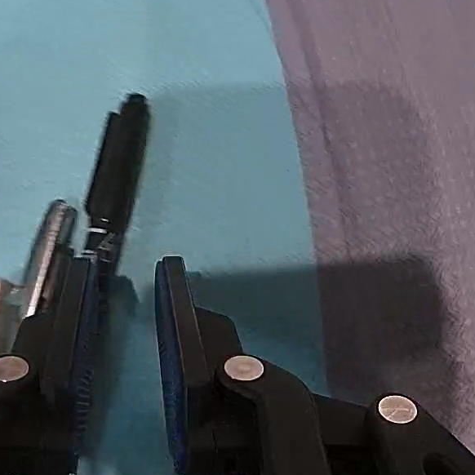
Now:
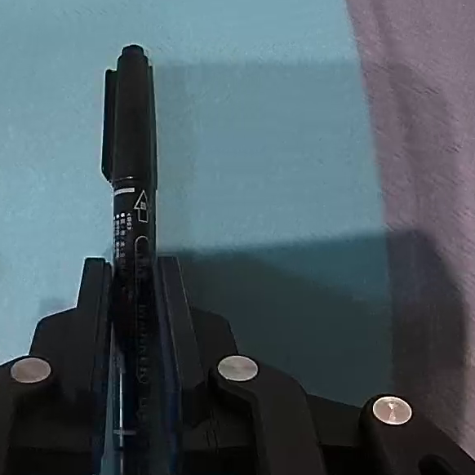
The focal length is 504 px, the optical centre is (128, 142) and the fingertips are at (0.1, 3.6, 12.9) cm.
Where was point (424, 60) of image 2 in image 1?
[361, 110]
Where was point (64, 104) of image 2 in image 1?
[22, 178]
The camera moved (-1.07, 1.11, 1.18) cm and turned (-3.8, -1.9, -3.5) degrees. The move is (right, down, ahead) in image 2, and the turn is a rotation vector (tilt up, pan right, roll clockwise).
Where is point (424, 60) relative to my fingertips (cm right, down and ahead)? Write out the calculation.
Same point in image 1: (361, 110)
Lens distortion: too large to triangulate
Depth ≈ 13.8 cm
Right of the camera ≈ 9.3 cm
Down from the camera ≈ -2.6 cm
From the fingertips = (right, down, depth) - fingertips = (9.3, -2.6, 13.8) - (0.1, 3.6, 12.9) = (9.2, -6.2, 0.9) cm
Between the fingers? no
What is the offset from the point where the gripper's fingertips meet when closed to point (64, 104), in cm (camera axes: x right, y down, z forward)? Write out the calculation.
Same point in image 1: (22, 178)
Lens distortion: small
With the camera's turn undone = (22, 178) rotated by (3.8, 1.9, 3.5) degrees = (39, 138)
Parallax in y = 138 - 104 = 34 px
Pixels from centre = 138 - 142 = -4 px
Depth = (focal length × move down - pixels from centre × move ahead) / parallax = (504 × 1.11 - (-4) × 1.18) / 34 = (559.44 - (-4.72)) / 34 = 564.16 / 34 = 16.6 cm
Right of the camera = (x - centre x) × depth / focal length = (64 - 128) × 16.6 / 504 = -2.1 cm
Down from the camera = (y - centre y) × depth / focal length = (104 - 142) × 16.6 / 504 = -1.3 cm
From the fingertips = (right, down, depth) - fingertips = (-2.1, -1.3, 16.6) - (0.1, 3.6, 12.9) = (-2.2, -4.9, 3.7) cm
Between the fingers? no
